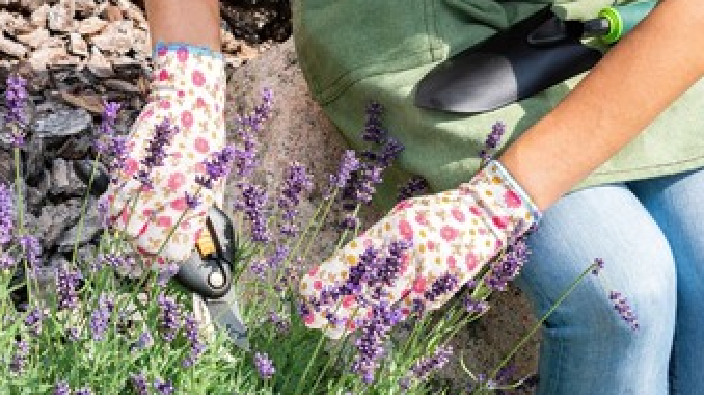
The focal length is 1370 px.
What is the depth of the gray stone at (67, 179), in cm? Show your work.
Edge pixels: (67, 160), (67, 196)
Actual span: about 7.8 cm
Span in the image = 196 - 160 = 36 px
Distance from the camera = focal length * actual span / span in the image = 1370 * 7.8 / 36 = 296.8 cm
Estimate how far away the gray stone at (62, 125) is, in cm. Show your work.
Edge pixels: (32, 127), (92, 120)
Actual span: about 13.3 cm
Span in the image = sqrt((92 - 32)^2 + (127 - 120)^2) = 60 px
Distance from the camera = focal length * actual span / span in the image = 1370 * 13.3 / 60 = 303.7 cm
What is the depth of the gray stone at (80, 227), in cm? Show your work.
Edge pixels: (97, 206), (57, 250)
Actual span: about 12.6 cm
Span in the image = sqrt((97 - 57)^2 + (250 - 206)^2) = 59 px
Distance from the camera = focal length * actual span / span in the image = 1370 * 12.6 / 59 = 292.6 cm
